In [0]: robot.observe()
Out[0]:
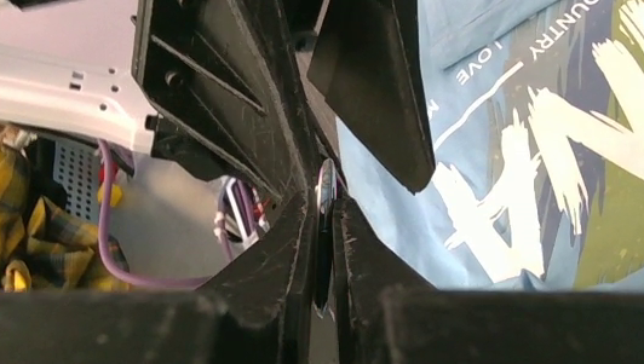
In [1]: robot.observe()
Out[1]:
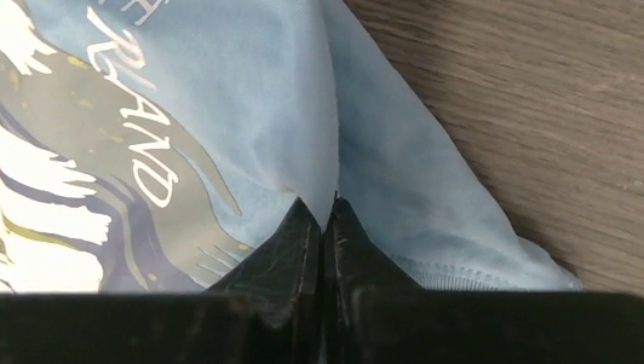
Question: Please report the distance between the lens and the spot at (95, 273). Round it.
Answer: 20 centimeters

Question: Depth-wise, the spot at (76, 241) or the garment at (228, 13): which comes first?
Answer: The garment at (228, 13)

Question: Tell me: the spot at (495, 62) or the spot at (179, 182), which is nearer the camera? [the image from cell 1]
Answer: The spot at (495, 62)

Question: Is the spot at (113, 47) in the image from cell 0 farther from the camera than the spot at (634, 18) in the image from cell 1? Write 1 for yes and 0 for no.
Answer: 1

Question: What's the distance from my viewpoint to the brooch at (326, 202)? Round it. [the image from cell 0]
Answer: 14 centimeters

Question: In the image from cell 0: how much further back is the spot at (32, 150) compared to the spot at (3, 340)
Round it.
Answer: 79 centimeters

